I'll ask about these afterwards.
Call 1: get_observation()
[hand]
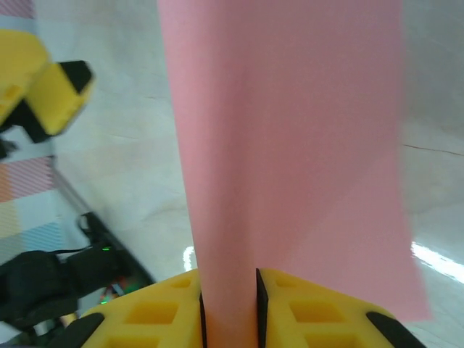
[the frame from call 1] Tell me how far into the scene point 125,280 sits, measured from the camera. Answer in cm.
42.4
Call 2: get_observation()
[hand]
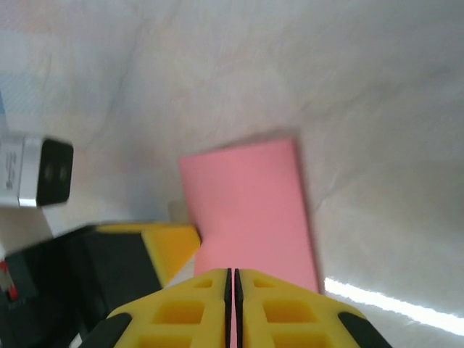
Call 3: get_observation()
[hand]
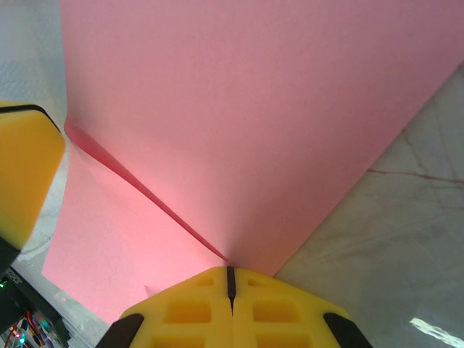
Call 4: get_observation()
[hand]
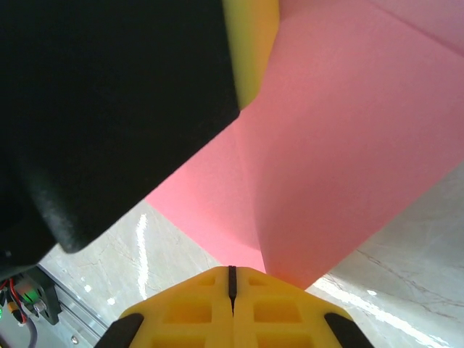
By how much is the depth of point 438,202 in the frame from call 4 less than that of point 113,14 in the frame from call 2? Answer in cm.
15.0
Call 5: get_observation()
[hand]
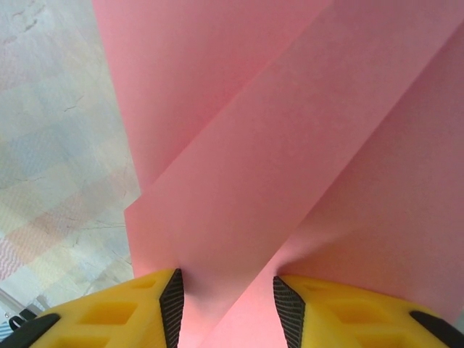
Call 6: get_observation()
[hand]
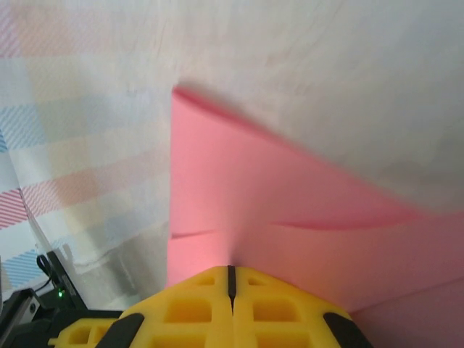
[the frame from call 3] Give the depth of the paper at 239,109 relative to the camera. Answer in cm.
6.4
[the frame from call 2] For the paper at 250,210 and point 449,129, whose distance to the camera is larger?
paper at 250,210
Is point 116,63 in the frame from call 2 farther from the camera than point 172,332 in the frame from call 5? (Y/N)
Y
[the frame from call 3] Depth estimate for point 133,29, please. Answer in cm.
7.2
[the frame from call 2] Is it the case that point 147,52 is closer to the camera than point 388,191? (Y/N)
N
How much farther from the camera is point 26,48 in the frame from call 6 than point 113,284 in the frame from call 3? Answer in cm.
3.7
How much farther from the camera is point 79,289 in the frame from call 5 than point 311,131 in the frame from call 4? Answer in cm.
14.1
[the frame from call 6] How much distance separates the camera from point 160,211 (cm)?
12.4
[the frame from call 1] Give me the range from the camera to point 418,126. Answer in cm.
12.9
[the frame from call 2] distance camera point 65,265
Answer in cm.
16.3
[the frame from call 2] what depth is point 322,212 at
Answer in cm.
12.9
